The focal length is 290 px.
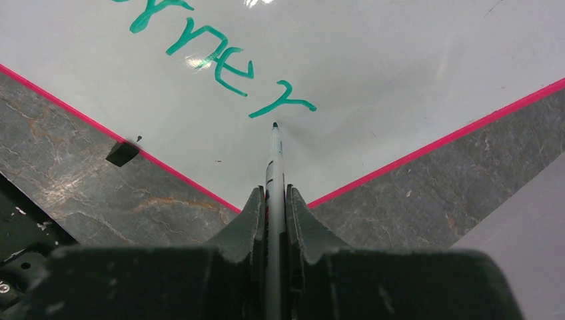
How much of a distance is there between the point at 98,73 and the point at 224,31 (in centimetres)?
8.9

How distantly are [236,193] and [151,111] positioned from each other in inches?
3.77

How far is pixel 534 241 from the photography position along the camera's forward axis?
17.62 inches

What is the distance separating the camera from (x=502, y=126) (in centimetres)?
42.0

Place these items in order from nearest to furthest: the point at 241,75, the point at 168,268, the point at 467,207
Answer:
the point at 168,268, the point at 241,75, the point at 467,207

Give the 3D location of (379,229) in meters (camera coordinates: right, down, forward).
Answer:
(0.133, 0.092, 0.387)

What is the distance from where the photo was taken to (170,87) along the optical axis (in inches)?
7.03

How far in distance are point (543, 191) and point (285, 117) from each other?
56.4cm

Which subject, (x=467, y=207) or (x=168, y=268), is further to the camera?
(x=467, y=207)

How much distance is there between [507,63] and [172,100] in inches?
7.43

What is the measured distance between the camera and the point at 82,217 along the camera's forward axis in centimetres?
24.8

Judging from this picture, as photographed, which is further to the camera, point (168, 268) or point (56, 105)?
point (56, 105)

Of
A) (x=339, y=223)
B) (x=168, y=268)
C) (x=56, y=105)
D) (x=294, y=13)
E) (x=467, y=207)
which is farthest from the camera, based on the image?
(x=467, y=207)

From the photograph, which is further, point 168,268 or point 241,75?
point 241,75

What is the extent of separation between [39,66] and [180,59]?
95 millimetres

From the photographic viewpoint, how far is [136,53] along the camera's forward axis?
0.164 metres

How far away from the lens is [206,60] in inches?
6.38

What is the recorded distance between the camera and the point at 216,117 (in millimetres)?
192

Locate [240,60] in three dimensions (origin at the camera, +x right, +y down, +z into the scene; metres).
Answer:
(-0.023, -0.056, 0.160)

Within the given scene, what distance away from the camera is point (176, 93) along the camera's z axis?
18.1 centimetres

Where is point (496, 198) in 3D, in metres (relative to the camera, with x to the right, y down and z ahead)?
(0.353, 0.061, 0.467)

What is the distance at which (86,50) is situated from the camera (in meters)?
0.167
